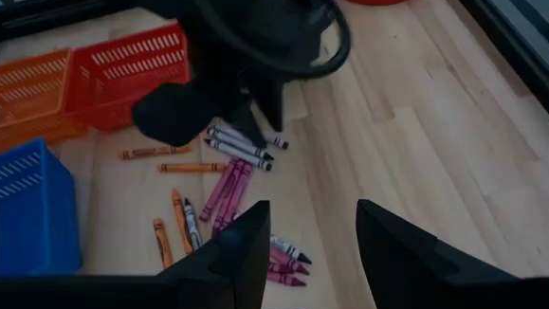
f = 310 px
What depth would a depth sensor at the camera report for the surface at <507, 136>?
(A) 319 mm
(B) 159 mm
(A) 319 mm

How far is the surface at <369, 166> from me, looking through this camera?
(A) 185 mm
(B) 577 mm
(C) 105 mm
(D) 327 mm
(D) 327 mm

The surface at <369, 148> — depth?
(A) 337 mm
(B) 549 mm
(A) 337 mm

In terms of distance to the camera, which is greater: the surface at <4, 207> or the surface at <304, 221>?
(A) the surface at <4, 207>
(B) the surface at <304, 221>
(A) the surface at <4, 207>

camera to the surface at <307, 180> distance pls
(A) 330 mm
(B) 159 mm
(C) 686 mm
(A) 330 mm

